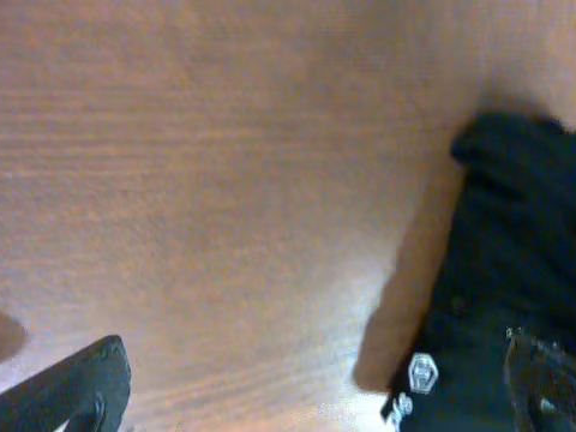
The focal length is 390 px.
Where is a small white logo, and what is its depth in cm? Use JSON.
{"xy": [424, 372], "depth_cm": 26.3}
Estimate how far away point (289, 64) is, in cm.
23.8
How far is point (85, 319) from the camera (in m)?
0.230
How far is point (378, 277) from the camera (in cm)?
27.9
